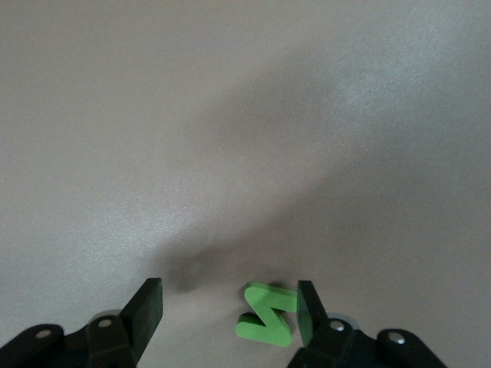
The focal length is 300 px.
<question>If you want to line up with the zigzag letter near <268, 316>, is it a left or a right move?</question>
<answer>I'm going with right.</answer>
